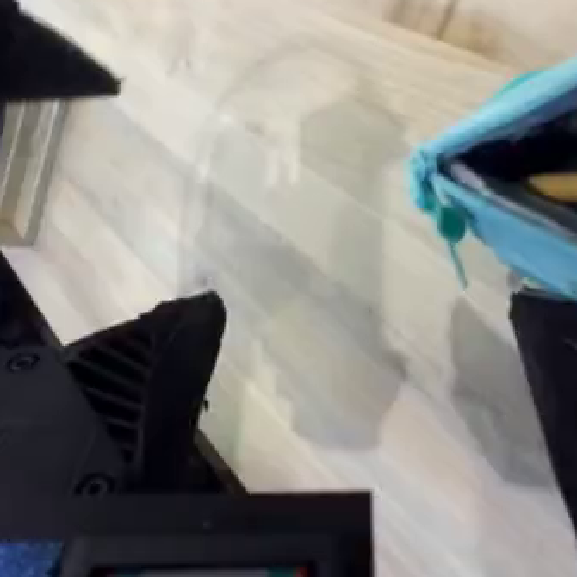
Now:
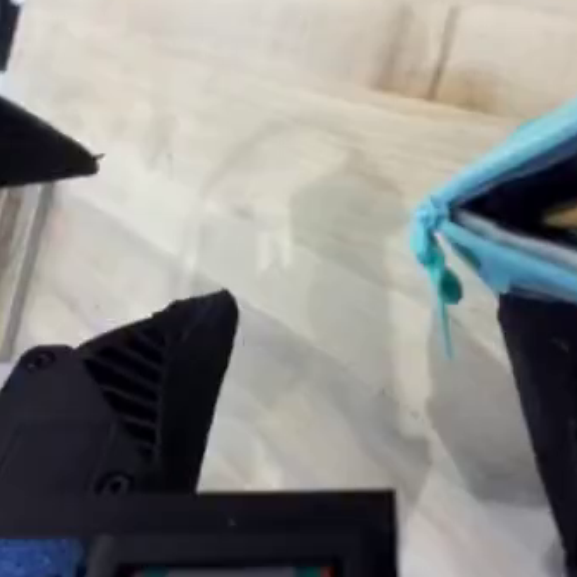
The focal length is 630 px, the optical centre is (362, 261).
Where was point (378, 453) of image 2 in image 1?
[364, 366]
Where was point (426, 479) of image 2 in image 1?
[402, 389]
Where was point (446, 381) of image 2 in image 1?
[427, 306]
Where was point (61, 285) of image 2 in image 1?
[82, 179]
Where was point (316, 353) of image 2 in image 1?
[313, 269]
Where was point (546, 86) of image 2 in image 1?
[548, 39]
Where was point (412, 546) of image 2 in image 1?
[383, 443]
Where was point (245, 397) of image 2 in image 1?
[248, 301]
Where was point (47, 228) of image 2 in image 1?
[69, 122]
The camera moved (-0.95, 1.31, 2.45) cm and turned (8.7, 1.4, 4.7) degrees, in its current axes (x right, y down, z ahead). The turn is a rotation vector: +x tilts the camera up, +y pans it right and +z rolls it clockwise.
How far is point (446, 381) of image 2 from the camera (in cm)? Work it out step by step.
In image 1: (427, 306)
Lens distortion: small
Corrected for the turn = (427, 306) rotated by (-8.7, -1.4, -4.7) degrees = (420, 399)
Disparity in x = 420 - 446 = -26 px
Pixels from centre = 420 - 362 = 58 px
Depth = (focal length × move right - pixels from centre × move ahead) / disparity = (630 × (-0.95) - 58 × 2.45) / (-26) = (-598.5 - 142.1) / (-26) = -740.6 / (-26) = 28.5 cm
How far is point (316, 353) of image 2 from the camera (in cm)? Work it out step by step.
In image 1: (313, 269)
Lens distortion: small
Corrected for the turn = (313, 269) rotated by (-8.7, -1.4, -4.7) degrees = (301, 370)
Disparity in y = 370 - 353 = 17 px
Pixels from centre = 370 - 261 = 109 px
Depth = (focal length × move down - pixels from centre × move ahead) / disparity = (630 × 1.31 - 109 × 2.45) / 17 = (825.3 - 267.05) / 17 = 558.25 / 17 = 32.8 cm
